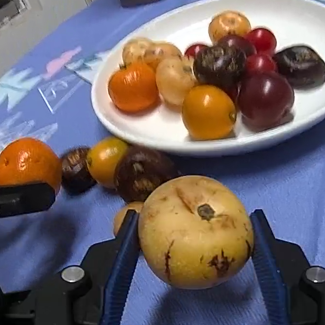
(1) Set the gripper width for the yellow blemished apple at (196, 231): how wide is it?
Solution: 0.041 m
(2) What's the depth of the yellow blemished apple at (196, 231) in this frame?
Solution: 0.096 m
